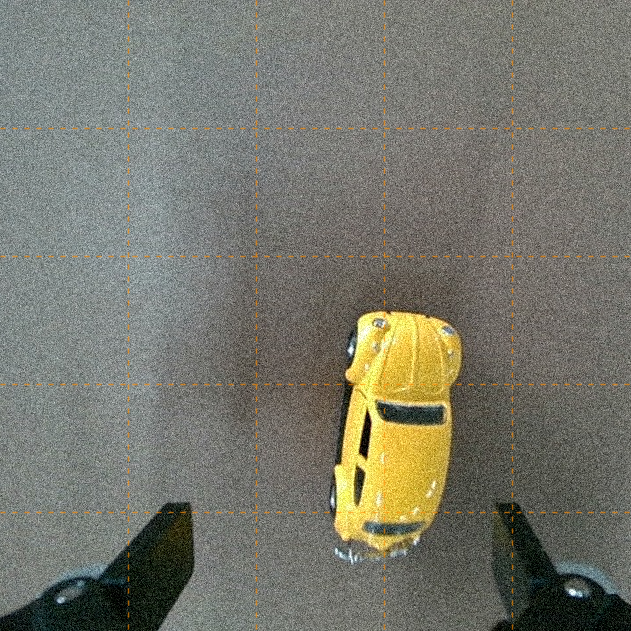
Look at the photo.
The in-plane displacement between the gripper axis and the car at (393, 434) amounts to 1.7 cm to the right and 1.5 cm up.
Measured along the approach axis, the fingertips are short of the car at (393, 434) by 3.7 cm.
